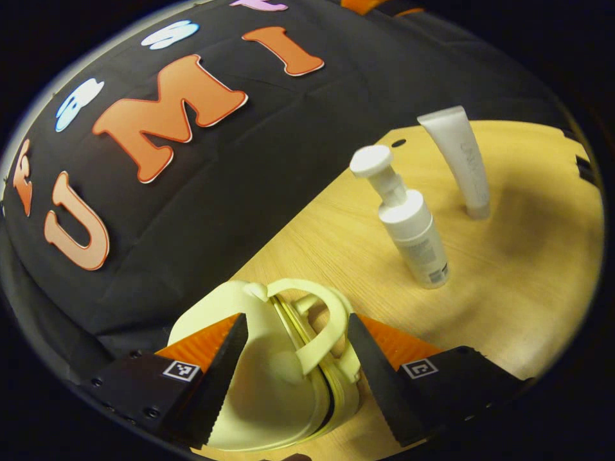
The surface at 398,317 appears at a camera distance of 20.6 cm.
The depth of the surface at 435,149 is 38.4 cm.
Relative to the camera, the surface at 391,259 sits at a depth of 28.2 cm.
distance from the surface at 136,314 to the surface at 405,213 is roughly 78.2 cm
